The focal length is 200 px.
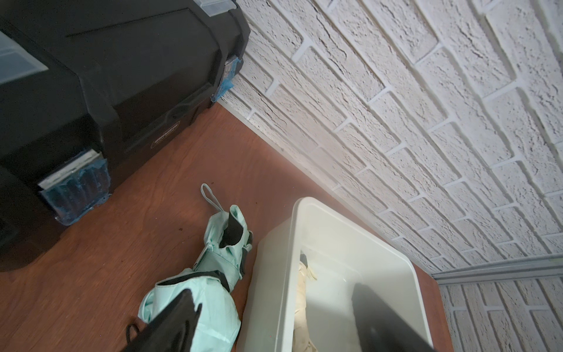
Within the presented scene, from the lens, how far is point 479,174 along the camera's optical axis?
470 millimetres

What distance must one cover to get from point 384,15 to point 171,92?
0.351 meters

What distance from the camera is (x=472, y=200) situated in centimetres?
52.3

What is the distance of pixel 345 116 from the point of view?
0.454 meters

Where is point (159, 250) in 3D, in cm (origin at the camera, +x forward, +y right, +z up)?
(27.8, -16.6, -9.1)

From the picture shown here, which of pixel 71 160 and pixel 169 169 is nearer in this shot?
pixel 71 160

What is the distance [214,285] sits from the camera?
0.221m

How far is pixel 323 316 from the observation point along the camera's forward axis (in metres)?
0.354

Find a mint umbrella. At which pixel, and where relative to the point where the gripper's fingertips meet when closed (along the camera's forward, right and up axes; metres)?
(213, 299), offset (0.121, -0.069, -0.070)

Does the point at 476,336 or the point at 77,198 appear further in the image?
the point at 476,336

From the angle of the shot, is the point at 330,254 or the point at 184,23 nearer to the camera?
the point at 184,23

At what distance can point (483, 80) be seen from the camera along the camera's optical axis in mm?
348

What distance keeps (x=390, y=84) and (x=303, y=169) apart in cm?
27.8

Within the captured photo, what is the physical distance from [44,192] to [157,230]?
0.162 m

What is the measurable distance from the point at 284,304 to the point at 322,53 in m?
0.401

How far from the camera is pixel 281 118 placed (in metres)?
0.496

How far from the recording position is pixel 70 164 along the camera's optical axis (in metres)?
0.150

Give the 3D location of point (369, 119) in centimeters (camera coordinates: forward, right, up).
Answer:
(44.5, 20.9, 13.1)
